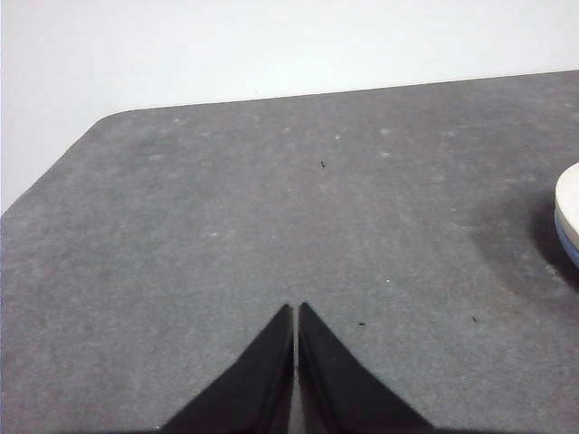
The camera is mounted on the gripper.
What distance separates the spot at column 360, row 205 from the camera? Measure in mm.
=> Around 400 mm
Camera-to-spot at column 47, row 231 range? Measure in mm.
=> Around 399 mm
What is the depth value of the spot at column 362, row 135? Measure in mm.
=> Around 549 mm
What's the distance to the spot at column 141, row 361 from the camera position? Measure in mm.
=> Around 262 mm
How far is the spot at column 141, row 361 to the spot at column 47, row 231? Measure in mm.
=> Around 212 mm
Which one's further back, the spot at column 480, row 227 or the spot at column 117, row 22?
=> The spot at column 117, row 22
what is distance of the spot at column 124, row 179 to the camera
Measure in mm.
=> Around 483 mm
